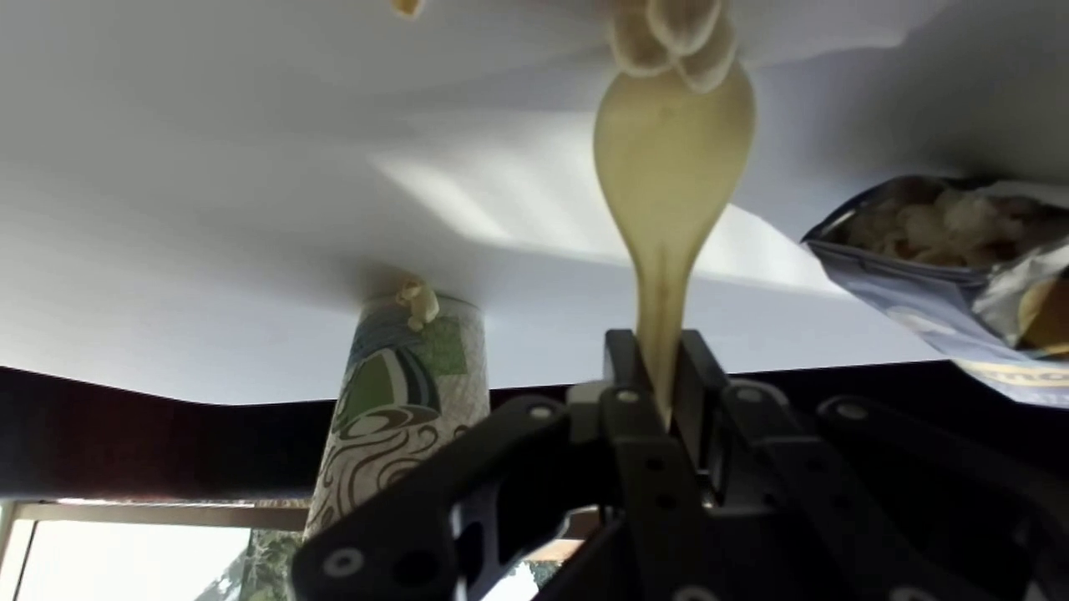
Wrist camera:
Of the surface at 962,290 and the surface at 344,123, the surface at 962,290 is higher.
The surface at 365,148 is 0 centimetres above the work surface.
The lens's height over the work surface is 9 centimetres.
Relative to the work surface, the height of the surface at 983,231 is 2 centimetres.
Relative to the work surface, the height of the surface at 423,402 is 5 centimetres.
